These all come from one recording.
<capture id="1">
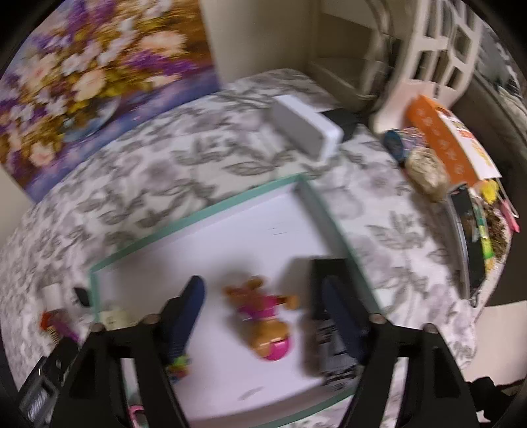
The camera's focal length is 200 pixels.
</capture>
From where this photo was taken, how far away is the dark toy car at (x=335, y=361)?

I'd say 0.141m.

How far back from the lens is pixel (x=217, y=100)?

Its depth is about 0.322m.

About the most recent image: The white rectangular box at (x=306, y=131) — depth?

The depth is 0.235m.

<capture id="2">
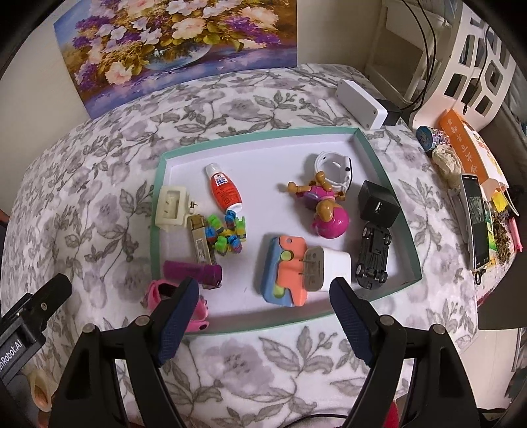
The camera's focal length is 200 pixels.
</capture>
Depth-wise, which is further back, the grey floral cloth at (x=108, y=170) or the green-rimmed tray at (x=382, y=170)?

The grey floral cloth is more distant.

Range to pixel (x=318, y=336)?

0.183m from the camera.

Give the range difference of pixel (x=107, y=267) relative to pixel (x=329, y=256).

by 0.043m

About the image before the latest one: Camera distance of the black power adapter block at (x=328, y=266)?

Roughly 0.174m from the viewpoint.

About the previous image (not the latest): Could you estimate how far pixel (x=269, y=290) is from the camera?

I'd say 0.194m.

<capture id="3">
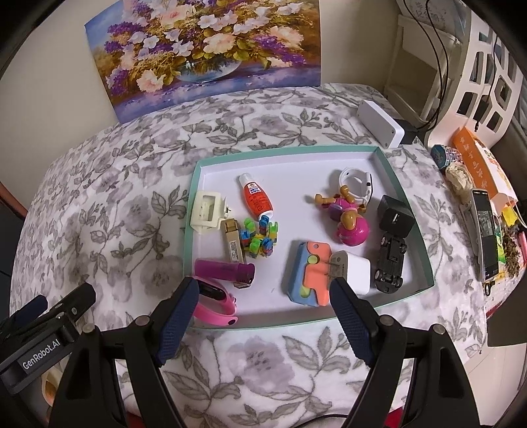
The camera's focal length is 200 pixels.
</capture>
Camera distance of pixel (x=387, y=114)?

0.288m from the camera.

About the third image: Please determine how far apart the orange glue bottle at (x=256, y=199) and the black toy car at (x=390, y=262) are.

Just about 0.178m.

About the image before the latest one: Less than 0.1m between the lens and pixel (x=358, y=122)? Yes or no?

No.

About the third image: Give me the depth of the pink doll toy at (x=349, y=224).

The camera is 0.205m from the pink doll toy at (x=349, y=224).

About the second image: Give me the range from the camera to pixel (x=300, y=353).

The depth is 0.177m.

